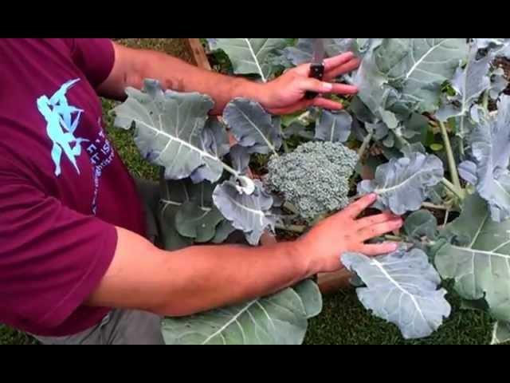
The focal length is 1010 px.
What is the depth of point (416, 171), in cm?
179.5
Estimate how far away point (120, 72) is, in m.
1.930
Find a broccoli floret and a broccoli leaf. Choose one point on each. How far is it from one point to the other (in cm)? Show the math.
Broccoli floret: at (314, 177), depth: about 182.2 cm
Broccoli leaf: at (243, 323), depth: about 176.5 cm
Gap across the image: about 28.5 cm
Depth gap = 182.2 - 176.5 = 5.7 cm
Straight-line distance = sqrt(gap across the image^2 + depth gap^2) = sqrt(28.5^2 + 5.7^2) = 29.1 cm
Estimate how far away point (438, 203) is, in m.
1.970
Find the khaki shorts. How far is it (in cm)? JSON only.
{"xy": [125, 318], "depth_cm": 189.3}
